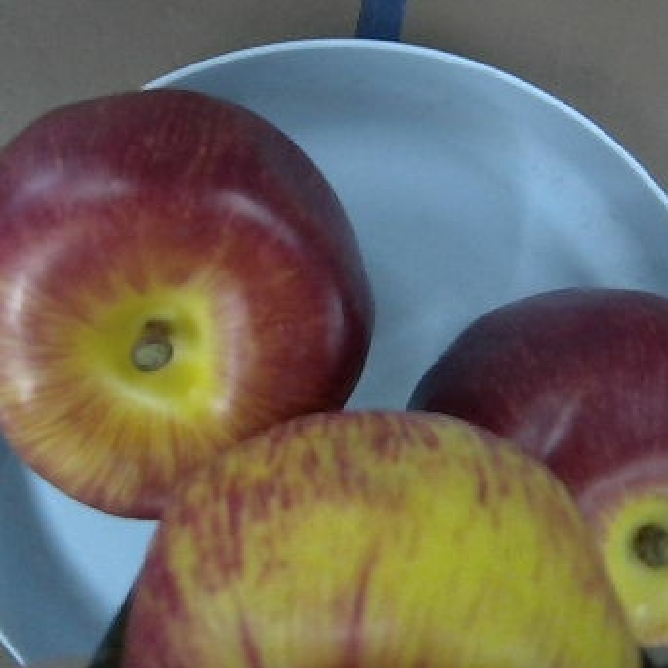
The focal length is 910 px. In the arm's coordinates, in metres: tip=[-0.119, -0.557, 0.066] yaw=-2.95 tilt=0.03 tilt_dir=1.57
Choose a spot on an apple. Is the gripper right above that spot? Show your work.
Apple: at (161, 297)
Where the gripper would land: (335, 463)
Error right in the picture ≈ -0.030 m
Error up in the picture ≈ 0.055 m
Picture right, in the arm's axes = (cos(yaw), sin(yaw)) = (cos(-2.95), sin(-2.95)) = (-0.982, -0.190)
Picture up, in the arm's axes = (-sin(yaw), cos(yaw)) = (0.190, -0.982)
Move = error right × picture right + error up × picture up = -0.030 × (-0.982, -0.190) + 0.055 × (0.190, -0.982) = (0.040, -0.048) m
Target = tip + move = (-0.119, -0.557) + (0.040, -0.048) = (-0.079, -0.605) m
Length of the move = √(0.040² + (-0.048)²) = 0.062 m
Lined up (within 0.02 m)? 0.062 ≥ 0.02, so no
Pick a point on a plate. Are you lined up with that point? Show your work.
Plate: at (487, 198)
Where the gripper would land: (335, 463)
Error right in the picture ≈ 0.036 m
Error up in the picture ≈ 0.065 m
Picture right, in the arm's axes = (cos(yaw), sin(yaw)) = (cos(-2.95), sin(-2.95)) = (-0.982, -0.190)
Picture up, in the arm's axes = (-sin(yaw), cos(yaw)) = (0.190, -0.982)
Move = error right × picture right + error up × picture up = 0.036 × (-0.982, -0.190) + 0.065 × (0.190, -0.982) = (-0.023, -0.071) m
Target = tip + move = (-0.119, -0.557) + (-0.023, -0.071) = (-0.142, -0.628) m
Length of the move = √((-0.023)² + (-0.071)²) = 0.075 m
Lined up (within 0.02 m)? 0.075 ≥ 0.02, so no
